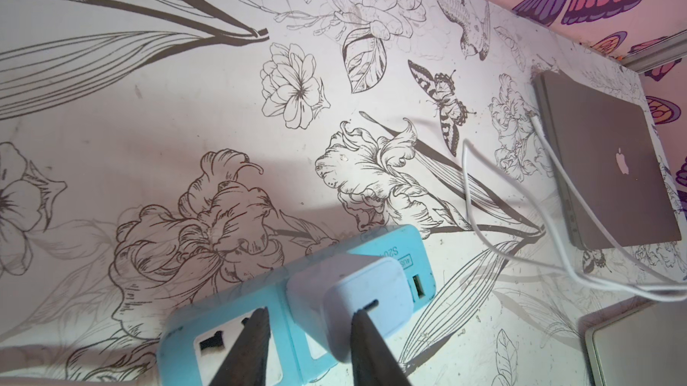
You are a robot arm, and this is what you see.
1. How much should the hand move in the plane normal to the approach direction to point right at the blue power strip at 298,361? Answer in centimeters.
left by 0.6; down by 4.6
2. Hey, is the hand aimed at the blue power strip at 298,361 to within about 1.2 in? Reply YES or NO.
NO
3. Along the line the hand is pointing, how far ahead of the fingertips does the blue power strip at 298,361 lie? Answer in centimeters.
1.3
